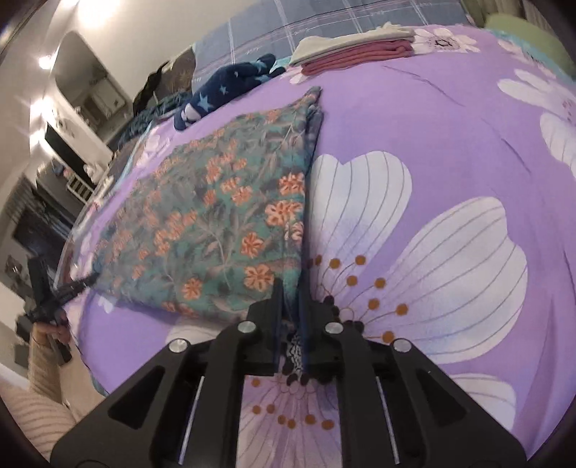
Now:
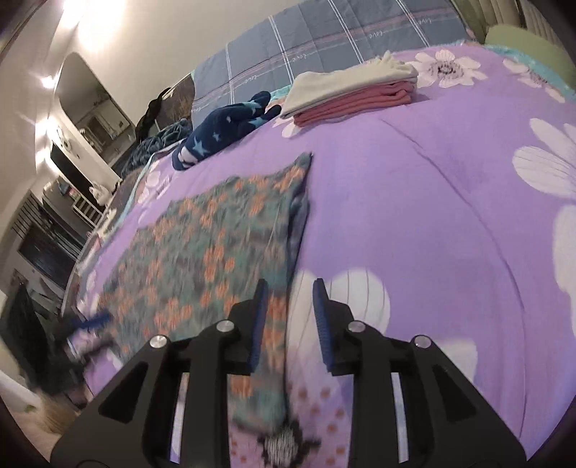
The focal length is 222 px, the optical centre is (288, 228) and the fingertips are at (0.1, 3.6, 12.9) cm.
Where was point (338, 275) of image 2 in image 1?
[358, 157]
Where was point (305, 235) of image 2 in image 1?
[321, 132]
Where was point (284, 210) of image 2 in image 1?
[301, 114]
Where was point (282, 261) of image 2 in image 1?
[301, 147]
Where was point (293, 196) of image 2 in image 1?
[308, 105]
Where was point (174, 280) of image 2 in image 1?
[173, 196]
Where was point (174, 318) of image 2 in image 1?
[176, 230]
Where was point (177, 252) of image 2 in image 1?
[178, 174]
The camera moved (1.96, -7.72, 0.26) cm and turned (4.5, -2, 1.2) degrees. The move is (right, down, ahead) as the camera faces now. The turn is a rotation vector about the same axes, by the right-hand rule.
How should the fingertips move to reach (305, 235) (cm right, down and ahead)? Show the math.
Match in image 1: (321, 132)
Lens distortion: too large to triangulate
Depth by eye ≈ 18.5 cm
Right of the camera = (x - centre x) * depth / focal length = (305 - 288) * 18.5 / 222 = 1.4 cm
Down from the camera = (y - centre y) * depth / focal length = (235 - 228) * 18.5 / 222 = 0.6 cm
Offset = (right, down, depth) - fingertips = (1.4, 0.6, 18.5) - (0.1, 3.6, 12.9) = (1.3, -3.0, 5.6) cm
Is that point where the fingertips would close? no
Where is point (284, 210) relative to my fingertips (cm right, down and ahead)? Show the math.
Match in image 1: (301, 114)
Lens distortion: too large to triangulate
Depth by eye ≈ 20.3 cm
Right of the camera = (x - centre x) * depth / focal length = (284 - 288) * 20.3 / 222 = -0.4 cm
Down from the camera = (y - centre y) * depth / focal length = (210 - 228) * 20.3 / 222 = -1.6 cm
Offset = (right, down, depth) - fingertips = (-0.4, -1.6, 20.3) - (0.1, 3.6, 12.9) = (-0.5, -5.2, 7.4) cm
Is that point where the fingertips would close? no
